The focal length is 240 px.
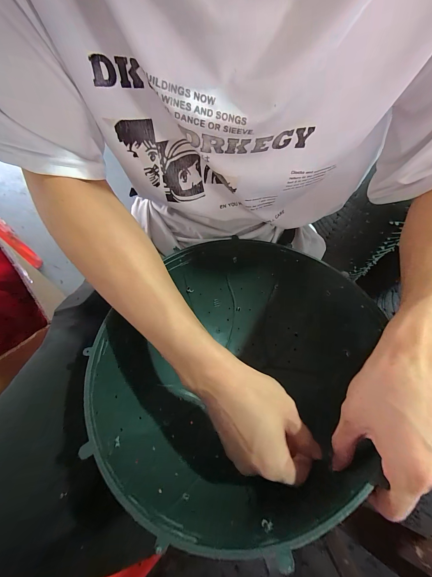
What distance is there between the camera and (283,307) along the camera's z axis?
1.254ft

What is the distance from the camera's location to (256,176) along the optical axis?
0.252m

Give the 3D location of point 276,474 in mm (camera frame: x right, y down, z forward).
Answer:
(50, 153, 195)

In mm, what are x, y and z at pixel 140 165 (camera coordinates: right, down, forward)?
(-75, -121, 245)

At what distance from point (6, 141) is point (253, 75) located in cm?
19.8

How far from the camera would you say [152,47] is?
0.546 feet

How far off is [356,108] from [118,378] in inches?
13.55

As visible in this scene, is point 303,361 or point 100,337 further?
point 303,361

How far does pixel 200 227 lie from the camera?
35.8 centimetres

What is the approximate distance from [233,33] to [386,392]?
0.905 ft

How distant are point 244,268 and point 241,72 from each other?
0.239 metres

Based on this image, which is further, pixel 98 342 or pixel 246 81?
pixel 98 342

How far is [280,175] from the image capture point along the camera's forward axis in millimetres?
256

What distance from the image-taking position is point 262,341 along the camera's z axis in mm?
394

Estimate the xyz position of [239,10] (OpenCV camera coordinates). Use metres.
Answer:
(0.015, -0.174, 0.156)

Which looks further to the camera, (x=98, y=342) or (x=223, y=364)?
(x=98, y=342)

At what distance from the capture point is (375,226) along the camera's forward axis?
2.217 feet

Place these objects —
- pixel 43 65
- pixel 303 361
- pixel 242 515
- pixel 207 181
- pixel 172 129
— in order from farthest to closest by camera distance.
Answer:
pixel 303 361 → pixel 207 181 → pixel 172 129 → pixel 242 515 → pixel 43 65

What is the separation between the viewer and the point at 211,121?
0.637 feet

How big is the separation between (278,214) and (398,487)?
30.6 cm

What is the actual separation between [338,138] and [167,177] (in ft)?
0.562

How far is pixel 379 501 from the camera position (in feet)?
0.561

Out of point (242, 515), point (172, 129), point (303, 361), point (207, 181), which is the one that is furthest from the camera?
point (303, 361)
